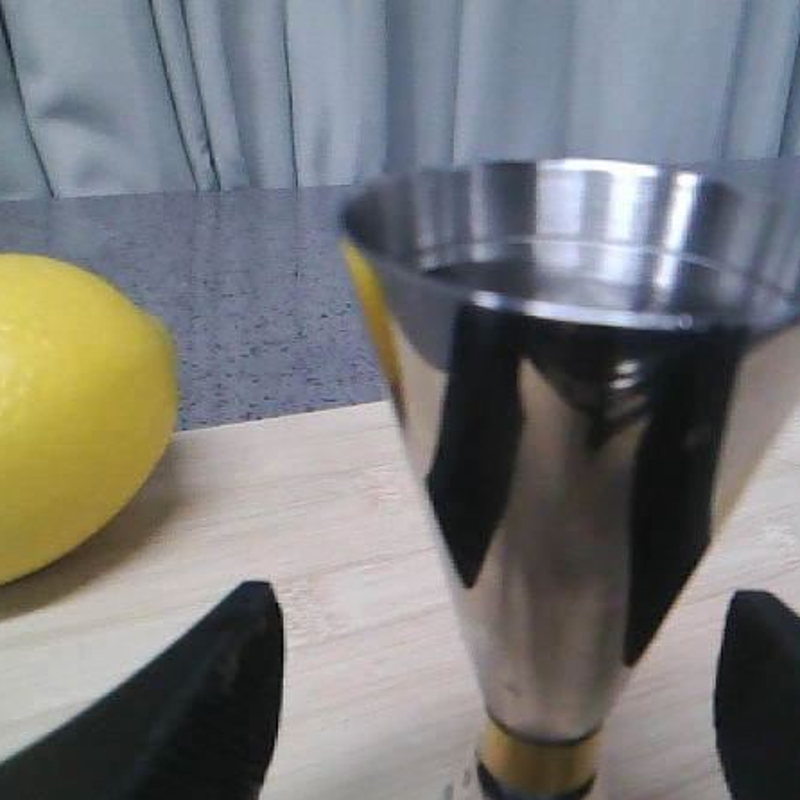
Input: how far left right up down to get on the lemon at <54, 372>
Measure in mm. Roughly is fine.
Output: 90 left and 13 up
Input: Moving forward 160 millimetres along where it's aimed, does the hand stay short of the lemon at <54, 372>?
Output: no
